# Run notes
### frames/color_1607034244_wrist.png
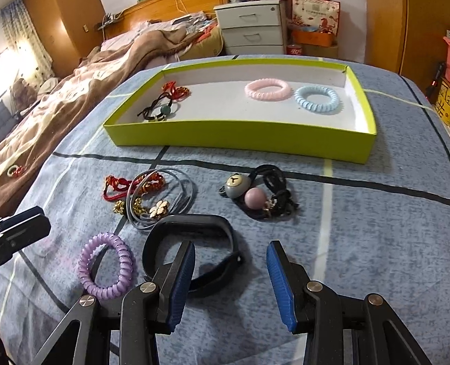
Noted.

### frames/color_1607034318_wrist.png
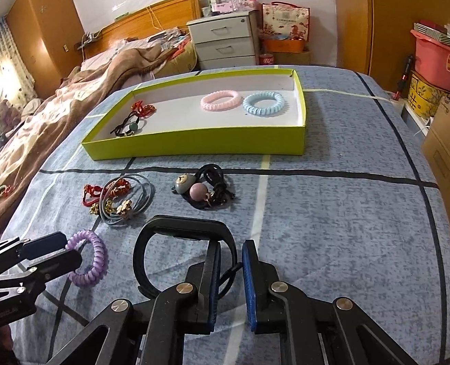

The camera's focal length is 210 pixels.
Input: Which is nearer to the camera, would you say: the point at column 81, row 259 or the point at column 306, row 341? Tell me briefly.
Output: Should be the point at column 306, row 341.
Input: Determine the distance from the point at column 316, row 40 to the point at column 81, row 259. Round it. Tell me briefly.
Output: It comes to 186 cm.
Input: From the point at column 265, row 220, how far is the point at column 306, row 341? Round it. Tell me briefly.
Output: 11 cm
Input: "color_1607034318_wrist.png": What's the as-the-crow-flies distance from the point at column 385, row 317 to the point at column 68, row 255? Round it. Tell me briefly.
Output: Close to 24 cm.
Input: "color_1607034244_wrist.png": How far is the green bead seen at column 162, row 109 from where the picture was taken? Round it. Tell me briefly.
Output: The camera is 24 cm from the green bead seen at column 162, row 109.
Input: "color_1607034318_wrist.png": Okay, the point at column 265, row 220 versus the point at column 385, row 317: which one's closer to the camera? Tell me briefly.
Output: The point at column 385, row 317 is nearer.
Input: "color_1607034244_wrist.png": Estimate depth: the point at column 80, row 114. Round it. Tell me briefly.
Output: The camera is 53 cm from the point at column 80, row 114.
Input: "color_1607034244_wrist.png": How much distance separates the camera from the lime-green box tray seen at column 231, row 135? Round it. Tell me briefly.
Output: Its depth is about 17 cm.
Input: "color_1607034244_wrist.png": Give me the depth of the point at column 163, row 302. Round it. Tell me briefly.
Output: I'd estimate 7 cm.
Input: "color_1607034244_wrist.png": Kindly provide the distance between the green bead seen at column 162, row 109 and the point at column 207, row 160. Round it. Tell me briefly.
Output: About 11 cm apart.
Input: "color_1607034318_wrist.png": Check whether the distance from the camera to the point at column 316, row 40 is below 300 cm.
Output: yes
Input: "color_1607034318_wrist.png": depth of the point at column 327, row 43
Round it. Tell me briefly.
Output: The depth is 127 cm.
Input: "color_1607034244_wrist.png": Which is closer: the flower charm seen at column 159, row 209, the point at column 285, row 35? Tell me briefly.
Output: Looks like the flower charm seen at column 159, row 209.
